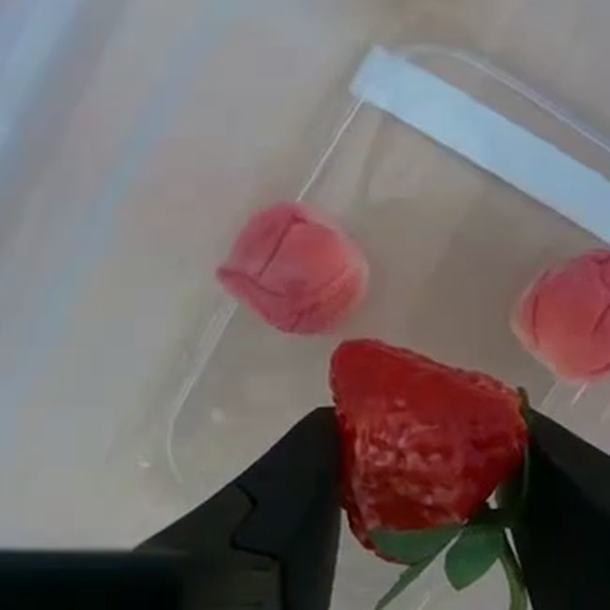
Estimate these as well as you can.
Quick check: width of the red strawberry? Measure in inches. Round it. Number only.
1
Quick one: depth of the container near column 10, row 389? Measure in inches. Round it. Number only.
6
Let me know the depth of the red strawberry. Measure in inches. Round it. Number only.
3
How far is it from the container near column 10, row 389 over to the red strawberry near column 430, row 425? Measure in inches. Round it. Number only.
4
